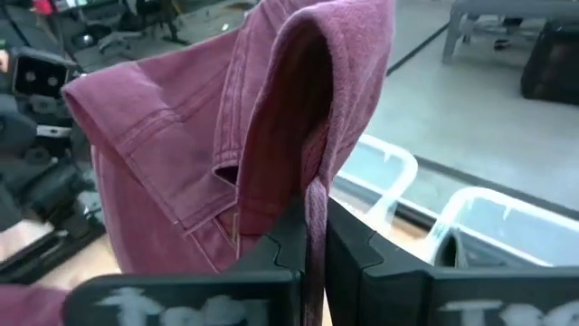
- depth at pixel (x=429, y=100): 7.6 feet.
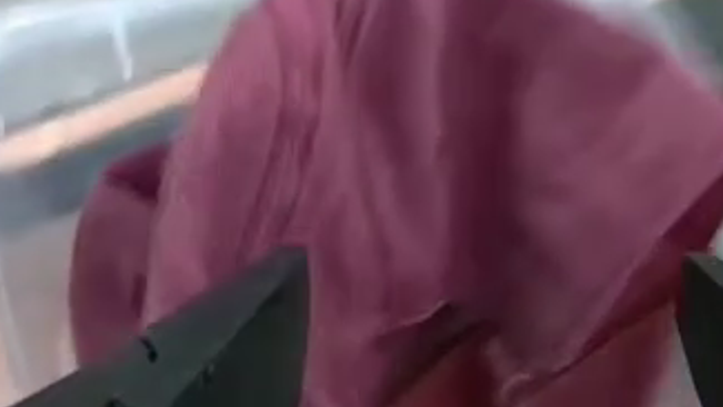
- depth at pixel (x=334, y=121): 0.6 feet.
